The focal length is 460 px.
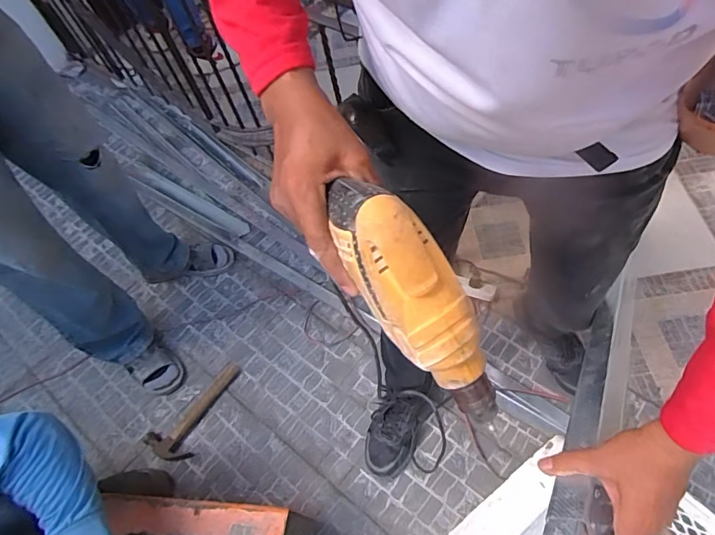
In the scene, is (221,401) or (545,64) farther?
(221,401)

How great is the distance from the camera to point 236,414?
122.0cm

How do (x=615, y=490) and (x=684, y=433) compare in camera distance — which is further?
(x=615, y=490)

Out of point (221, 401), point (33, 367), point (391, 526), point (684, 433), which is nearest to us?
point (684, 433)

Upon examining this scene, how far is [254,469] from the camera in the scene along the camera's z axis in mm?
1127

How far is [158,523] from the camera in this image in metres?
0.854

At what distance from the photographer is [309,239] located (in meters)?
0.339

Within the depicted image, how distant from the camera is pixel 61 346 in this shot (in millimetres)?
1417

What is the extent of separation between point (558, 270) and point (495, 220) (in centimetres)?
79.7

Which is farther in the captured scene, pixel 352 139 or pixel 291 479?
pixel 291 479

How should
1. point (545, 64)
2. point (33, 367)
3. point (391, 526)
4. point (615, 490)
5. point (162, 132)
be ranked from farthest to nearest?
point (162, 132)
point (33, 367)
point (391, 526)
point (615, 490)
point (545, 64)

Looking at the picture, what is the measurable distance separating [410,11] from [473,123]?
10.8 centimetres

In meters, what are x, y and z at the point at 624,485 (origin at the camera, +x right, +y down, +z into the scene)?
(0.234, 0.191, 0.372)

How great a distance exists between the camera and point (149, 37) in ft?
5.652

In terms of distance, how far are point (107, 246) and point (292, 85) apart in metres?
1.520

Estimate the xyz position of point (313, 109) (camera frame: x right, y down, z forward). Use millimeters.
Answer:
(-31, -118, 351)

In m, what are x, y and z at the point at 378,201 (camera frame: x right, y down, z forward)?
(0.016, -0.044, 0.306)

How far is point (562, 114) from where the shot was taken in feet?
0.984

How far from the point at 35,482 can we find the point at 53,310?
463 mm

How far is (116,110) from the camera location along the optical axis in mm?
2096

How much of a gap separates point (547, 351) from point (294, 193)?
3.222 ft

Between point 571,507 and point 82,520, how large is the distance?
0.696 m

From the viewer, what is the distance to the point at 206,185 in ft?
5.714
